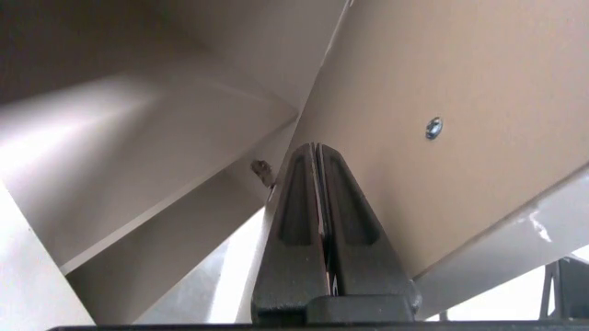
Camera-to-pixel (108, 64) range? Answer in m. Number only. 0.417
Along the viewing direction, how far away is pixel (74, 133)? Answer in m. Number only. 0.323
Camera-to-pixel (156, 42) range? Answer in m. Number only. 0.487
i need the depth for pixel (160, 131)
Answer in m. Number only. 0.365
Find the depth of pixel (10, 71). Answer in m. Number only. 0.354
